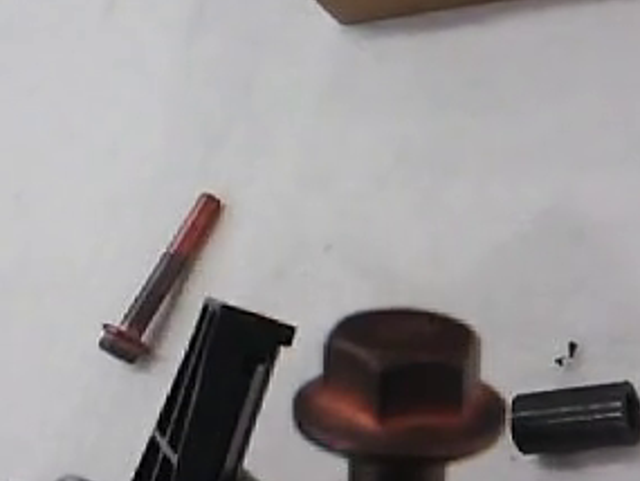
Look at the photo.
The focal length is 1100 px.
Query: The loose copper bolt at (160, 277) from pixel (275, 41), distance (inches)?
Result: roughly 4.4 in
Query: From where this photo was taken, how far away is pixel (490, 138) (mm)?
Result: Roughly 374 mm.
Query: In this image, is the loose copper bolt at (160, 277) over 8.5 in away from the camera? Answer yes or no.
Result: yes
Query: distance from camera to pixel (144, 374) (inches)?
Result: That's 16.3 in.
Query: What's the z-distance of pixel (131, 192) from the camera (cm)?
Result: It's about 46.5 cm away.
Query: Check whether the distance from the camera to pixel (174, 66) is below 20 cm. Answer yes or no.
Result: no
